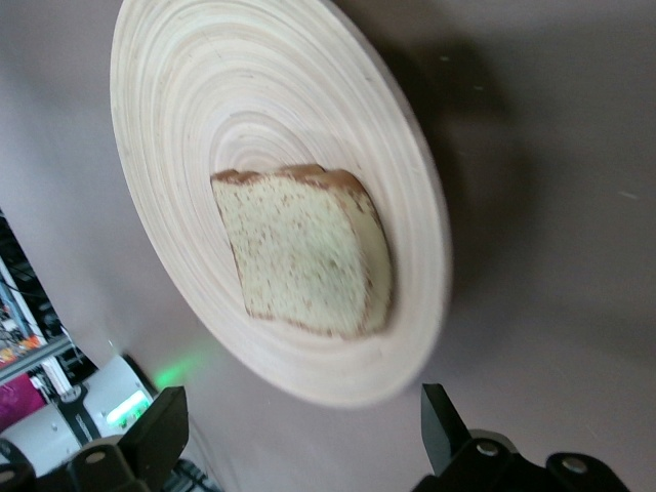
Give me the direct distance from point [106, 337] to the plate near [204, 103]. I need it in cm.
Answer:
My estimate is 82.2 centimeters.
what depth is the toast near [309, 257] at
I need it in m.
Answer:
Roughly 0.248 meters.
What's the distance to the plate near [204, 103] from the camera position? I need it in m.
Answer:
Its depth is about 0.275 meters.
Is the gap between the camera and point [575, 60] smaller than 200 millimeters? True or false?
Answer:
True.
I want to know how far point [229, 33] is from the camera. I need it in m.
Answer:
About 0.222 meters from the camera.
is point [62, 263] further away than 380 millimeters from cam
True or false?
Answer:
True.
